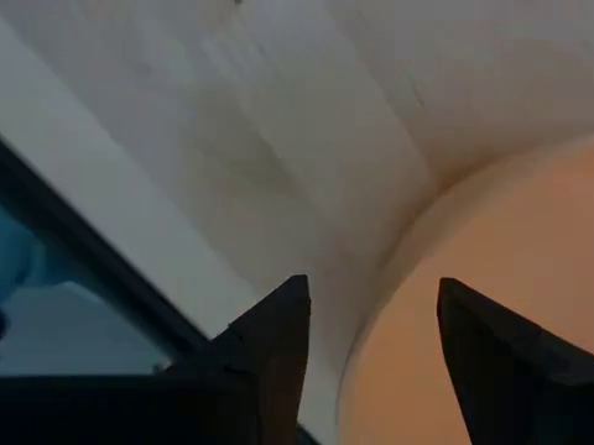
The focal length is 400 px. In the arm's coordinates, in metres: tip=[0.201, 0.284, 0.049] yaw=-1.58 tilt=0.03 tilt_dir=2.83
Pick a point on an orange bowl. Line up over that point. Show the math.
Orange bowl: at (533, 272)
Going straight down, the gripper lands at: (367, 216)
Gap right in the picture ≈ 0.077 m
Gap up in the picture ≈ -0.029 m
Picture right, in the arm's axes = (cos(yaw), sin(yaw)) = (cos(-1.58), sin(-1.58)) = (-0.009, -1.000)
Picture up, in the arm's axes = (-sin(yaw), cos(yaw)) = (1.000, -0.009)
Move = gap right * picture right + gap up * picture up = 0.077 * (-0.009, -1.000) + (-0.029) * (1.000, -0.009) = (-0.030, -0.077) m
Goal = tip + move = (0.201, 0.284) + (-0.030, -0.077) = (0.171, 0.207) m
Length of the move = sqrt((-0.030)^2 + (-0.077)^2) = 0.083 m
Lined up before the move (within 0.02 m)? 0.083 >= 0.02, so no
